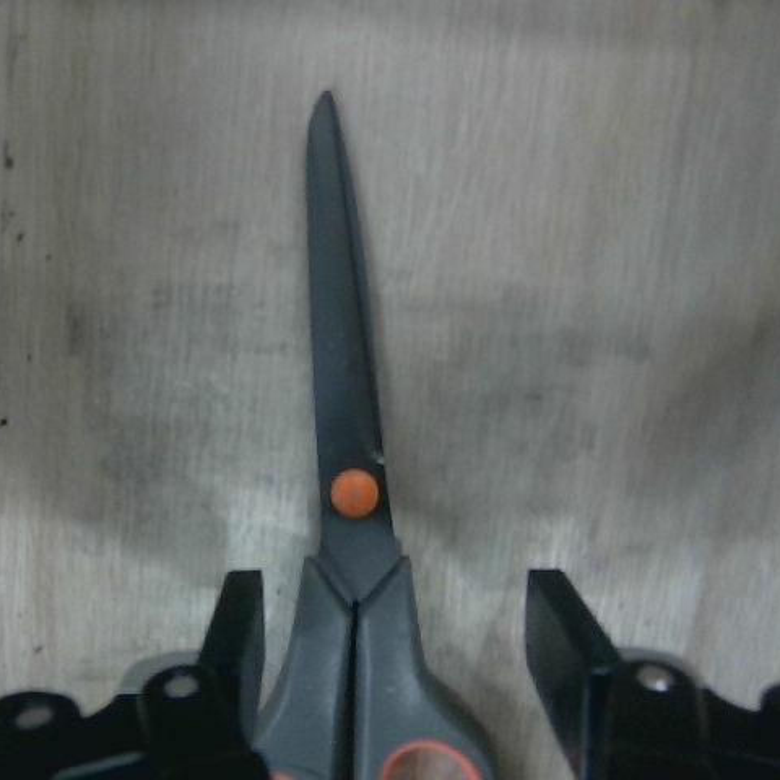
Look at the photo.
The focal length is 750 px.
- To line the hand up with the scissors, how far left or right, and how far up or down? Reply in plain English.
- 8 millimeters to the left and 4 millimeters down in the end effector's frame.
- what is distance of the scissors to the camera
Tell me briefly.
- About 152 millimeters.
